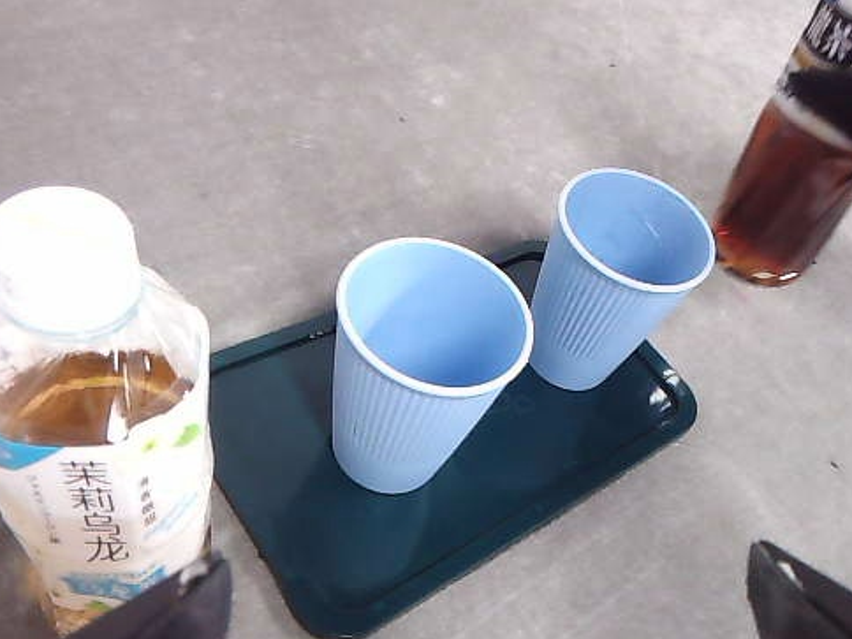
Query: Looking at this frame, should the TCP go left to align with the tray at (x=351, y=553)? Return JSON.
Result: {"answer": true}
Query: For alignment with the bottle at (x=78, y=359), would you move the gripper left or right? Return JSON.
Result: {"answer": "left"}
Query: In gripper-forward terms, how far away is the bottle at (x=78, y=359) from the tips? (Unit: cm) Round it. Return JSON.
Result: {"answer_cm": 8}
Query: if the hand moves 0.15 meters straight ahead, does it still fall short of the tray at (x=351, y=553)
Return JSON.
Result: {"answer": true}
